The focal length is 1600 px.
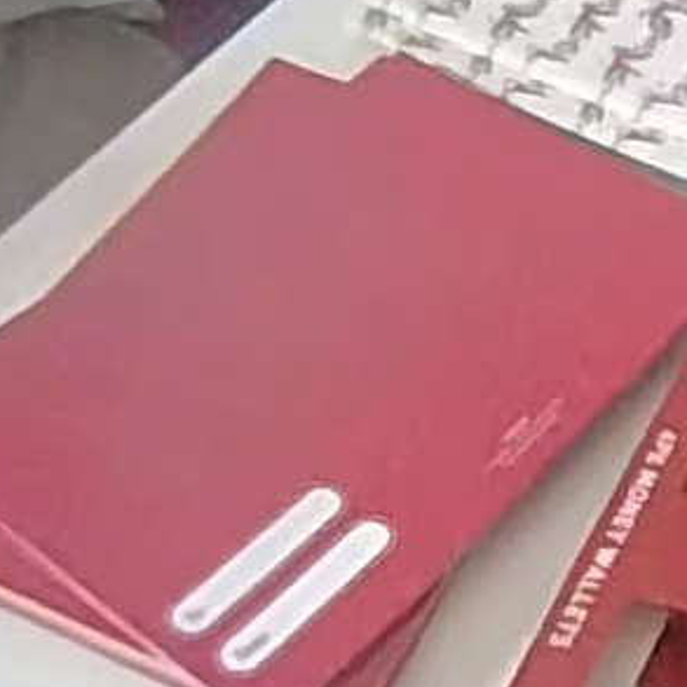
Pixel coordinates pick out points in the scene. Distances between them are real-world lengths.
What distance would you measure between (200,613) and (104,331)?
121 millimetres

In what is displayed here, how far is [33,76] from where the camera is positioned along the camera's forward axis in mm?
874

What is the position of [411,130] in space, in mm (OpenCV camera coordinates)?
(26, -83, 622)

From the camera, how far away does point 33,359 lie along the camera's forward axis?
0.542 meters

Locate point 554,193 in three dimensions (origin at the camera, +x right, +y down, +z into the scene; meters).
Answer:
(0.079, -0.056, 0.598)

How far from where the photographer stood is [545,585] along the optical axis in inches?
18.73

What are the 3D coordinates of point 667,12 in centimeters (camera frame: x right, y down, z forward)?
(13.9, -14.2, 67.1)

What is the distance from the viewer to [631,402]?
525mm

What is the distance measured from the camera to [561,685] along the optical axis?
1.496 ft

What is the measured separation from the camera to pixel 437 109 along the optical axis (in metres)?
0.633

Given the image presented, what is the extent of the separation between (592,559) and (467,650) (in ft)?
0.155

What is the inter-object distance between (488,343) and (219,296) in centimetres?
9.5

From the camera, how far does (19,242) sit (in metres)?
0.596

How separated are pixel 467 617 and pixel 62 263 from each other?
0.203 m

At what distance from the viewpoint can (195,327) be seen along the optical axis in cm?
55.1

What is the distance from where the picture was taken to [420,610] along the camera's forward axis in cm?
47.5

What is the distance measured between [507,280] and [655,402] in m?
0.073
